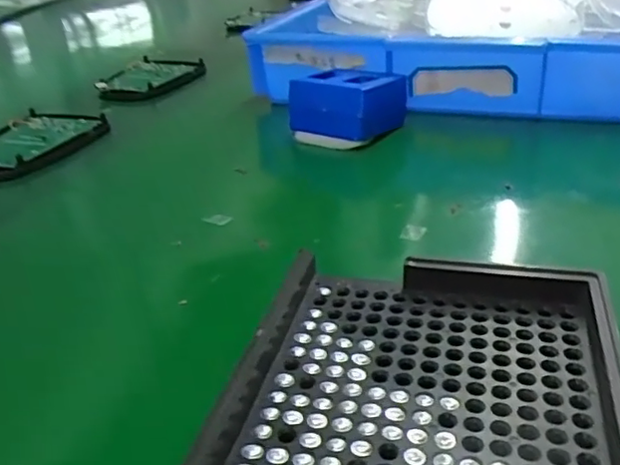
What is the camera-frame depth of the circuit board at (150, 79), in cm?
50.5
